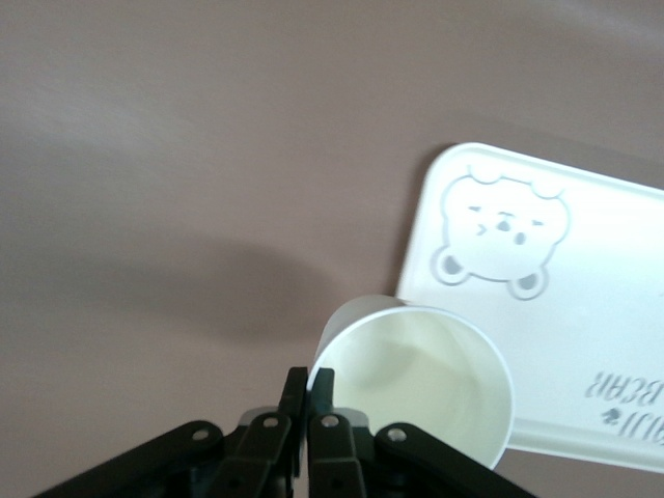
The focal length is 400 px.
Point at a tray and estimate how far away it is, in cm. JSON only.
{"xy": [543, 251], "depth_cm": 30.2}
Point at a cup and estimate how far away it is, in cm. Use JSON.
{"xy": [416, 365], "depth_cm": 21.5}
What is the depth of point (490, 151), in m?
0.285
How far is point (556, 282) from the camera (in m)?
0.307
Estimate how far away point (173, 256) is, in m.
0.281
